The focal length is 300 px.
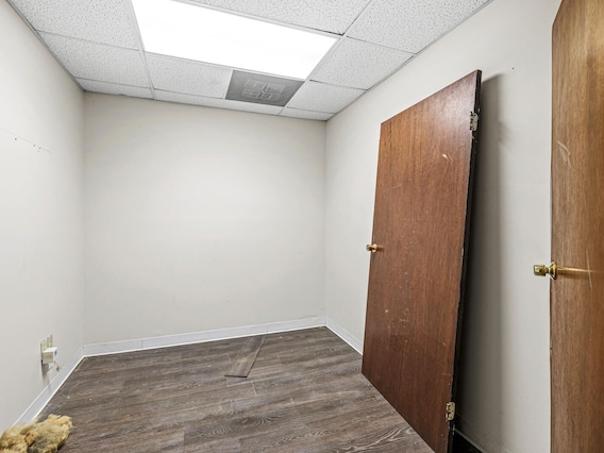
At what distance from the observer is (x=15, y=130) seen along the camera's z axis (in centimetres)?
163

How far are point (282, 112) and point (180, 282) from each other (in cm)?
201

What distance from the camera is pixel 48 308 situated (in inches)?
78.6

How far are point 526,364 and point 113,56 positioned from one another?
3001 millimetres

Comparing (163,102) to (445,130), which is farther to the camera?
(163,102)

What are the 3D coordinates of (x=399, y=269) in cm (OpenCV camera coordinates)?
(65, 29, 200)

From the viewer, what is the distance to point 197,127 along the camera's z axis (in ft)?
9.68

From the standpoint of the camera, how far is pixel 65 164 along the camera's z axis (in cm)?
227

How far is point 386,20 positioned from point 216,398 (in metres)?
2.59

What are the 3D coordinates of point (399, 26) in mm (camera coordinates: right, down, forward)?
(564, -1160, 1744)

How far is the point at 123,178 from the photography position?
9.01ft

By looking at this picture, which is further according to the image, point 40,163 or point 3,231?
point 40,163

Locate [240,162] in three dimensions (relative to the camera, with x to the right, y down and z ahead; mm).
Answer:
(-636, -668, 3115)

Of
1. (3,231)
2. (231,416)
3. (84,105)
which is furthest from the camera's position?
(84,105)

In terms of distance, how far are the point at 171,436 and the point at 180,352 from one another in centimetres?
113

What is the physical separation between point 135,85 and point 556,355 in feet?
10.2

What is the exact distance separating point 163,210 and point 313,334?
1.98 meters

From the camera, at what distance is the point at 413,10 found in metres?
1.61

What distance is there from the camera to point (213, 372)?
239 centimetres

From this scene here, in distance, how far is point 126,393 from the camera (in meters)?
2.08

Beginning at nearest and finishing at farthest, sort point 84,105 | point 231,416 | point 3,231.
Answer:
1. point 3,231
2. point 231,416
3. point 84,105

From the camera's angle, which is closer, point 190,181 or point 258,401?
point 258,401

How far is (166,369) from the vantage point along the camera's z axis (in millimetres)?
2431
